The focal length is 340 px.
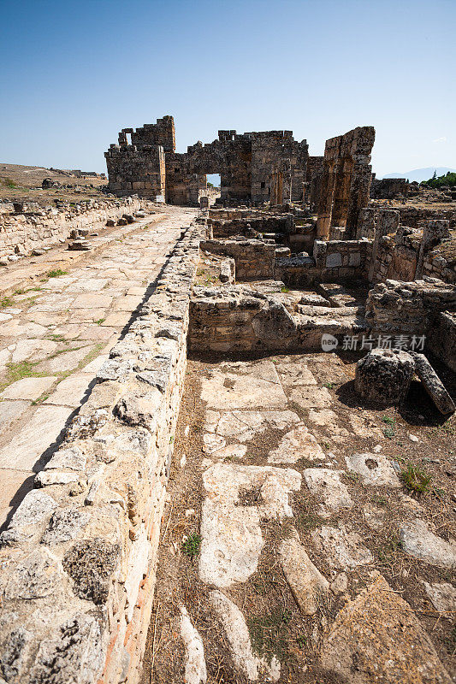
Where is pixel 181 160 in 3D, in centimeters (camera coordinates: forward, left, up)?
(2309, 311, 1224)

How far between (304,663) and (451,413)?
9.93 feet

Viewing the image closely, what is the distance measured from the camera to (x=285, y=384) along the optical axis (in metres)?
4.63

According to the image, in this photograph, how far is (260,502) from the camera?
9.57 ft

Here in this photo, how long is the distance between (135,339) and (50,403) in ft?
3.62

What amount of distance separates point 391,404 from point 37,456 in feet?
12.6

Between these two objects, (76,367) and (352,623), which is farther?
(76,367)

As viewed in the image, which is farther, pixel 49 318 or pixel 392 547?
pixel 49 318

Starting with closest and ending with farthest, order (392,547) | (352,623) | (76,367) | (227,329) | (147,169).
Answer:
(352,623)
(392,547)
(76,367)
(227,329)
(147,169)

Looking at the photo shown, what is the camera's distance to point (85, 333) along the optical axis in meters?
5.17

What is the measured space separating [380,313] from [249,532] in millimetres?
4045

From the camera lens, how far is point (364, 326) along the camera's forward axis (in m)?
5.48

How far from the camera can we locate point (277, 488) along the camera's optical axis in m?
3.05

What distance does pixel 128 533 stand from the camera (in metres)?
1.85

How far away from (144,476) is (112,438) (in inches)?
14.6

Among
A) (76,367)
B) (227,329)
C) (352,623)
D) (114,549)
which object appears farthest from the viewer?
(227,329)

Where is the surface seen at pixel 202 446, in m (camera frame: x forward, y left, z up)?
(3.51, 0.26, -1.07)

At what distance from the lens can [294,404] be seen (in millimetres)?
4199

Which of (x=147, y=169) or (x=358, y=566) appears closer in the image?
(x=358, y=566)

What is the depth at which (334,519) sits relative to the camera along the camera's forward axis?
2.79 m

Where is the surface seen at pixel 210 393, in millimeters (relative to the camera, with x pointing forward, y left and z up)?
(4359, 217, -658)

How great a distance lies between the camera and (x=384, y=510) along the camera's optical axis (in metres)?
2.88

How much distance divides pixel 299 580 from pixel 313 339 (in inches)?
144
